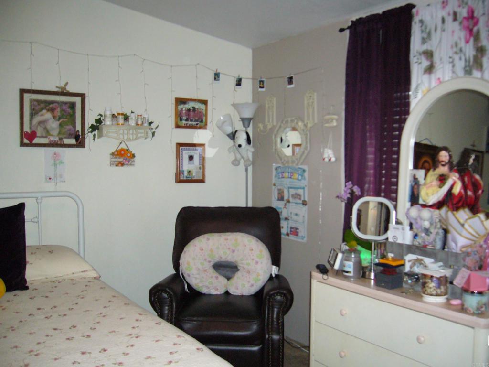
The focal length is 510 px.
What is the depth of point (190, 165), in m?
4.031
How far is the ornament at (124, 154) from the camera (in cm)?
372.2
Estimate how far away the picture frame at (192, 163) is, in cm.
404.2
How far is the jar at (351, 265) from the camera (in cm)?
286.4
